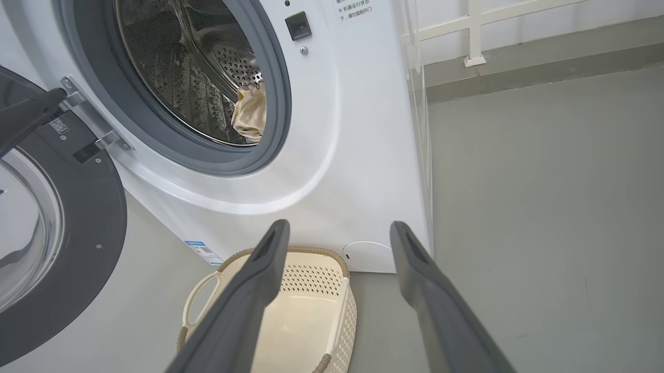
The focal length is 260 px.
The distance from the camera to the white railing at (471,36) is 844 millimetres.
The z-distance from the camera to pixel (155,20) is 465 millimetres.
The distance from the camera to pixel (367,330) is 444 millimetres.
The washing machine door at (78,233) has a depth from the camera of 387 millimetres.
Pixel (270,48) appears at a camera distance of 268 millimetres.
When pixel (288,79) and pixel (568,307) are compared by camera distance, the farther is pixel (568,307).
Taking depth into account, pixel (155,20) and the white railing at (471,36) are 917 millimetres apart.
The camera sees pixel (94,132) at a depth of 400 millimetres.
